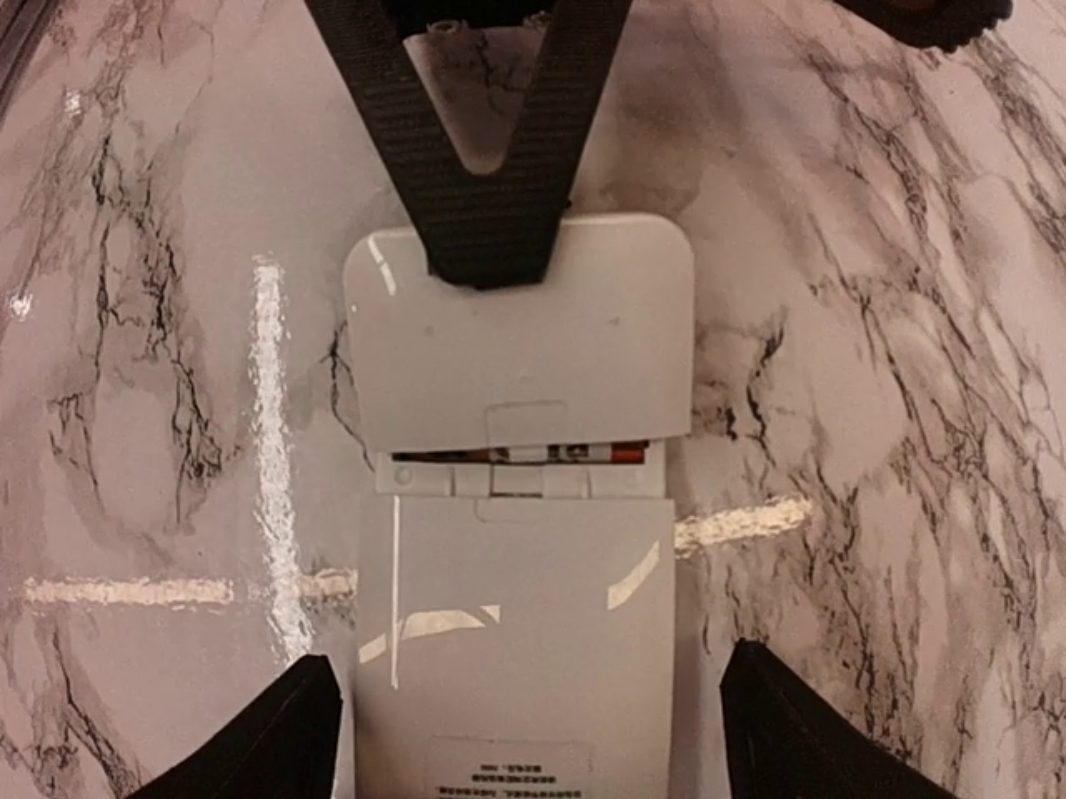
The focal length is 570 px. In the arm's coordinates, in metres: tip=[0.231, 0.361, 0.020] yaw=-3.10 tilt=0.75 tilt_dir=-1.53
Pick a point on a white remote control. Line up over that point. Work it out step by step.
White remote control: at (517, 633)
Going straight down, the gripper lands at: (532, 682)
Offset right in the picture: about -0.003 m
Offset up in the picture: about 0.010 m
Picture right, in the arm's axes = (cos(yaw), sin(yaw)) = (cos(-3.10), sin(-3.10)) = (-0.999, -0.042)
Picture up, in the arm's axes = (-sin(yaw), cos(yaw)) = (0.042, -0.999)
Move = offset right * picture right + offset up * picture up = -0.003 * (-0.999, -0.042) + 0.010 * (0.042, -0.999) = (0.003, -0.010) m
New position = tip + move = (0.231, 0.361) + (0.003, -0.010) = (0.234, 0.351) m
Length of the move = sqrt(0.003^2 + (-0.010)^2) = 0.010 m
Lined up already (within 0.02 m)? 0.010 < 0.02, so yes
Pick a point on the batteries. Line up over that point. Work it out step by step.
Batteries: at (550, 451)
Going straight down, the gripper lands at: (532, 682)
Offset right in the picture: about 0.003 m
Offset up in the picture: about 0.041 m
Picture right, in the arm's axes = (cos(yaw), sin(yaw)) = (cos(-3.10), sin(-3.10)) = (-0.999, -0.042)
Picture up, in the arm's axes = (-sin(yaw), cos(yaw)) = (0.042, -0.999)
Move = offset right * picture right + offset up * picture up = 0.003 * (-0.999, -0.042) + 0.041 * (0.042, -0.999) = (-0.001, -0.041) m
New position = tip + move = (0.231, 0.361) + (-0.001, -0.041) = (0.230, 0.320) m
Length of the move = sqrt((-0.001)^2 + (-0.041)^2) = 0.041 m
Lined up already (within 0.02 m)? 0.041 >= 0.02, so no
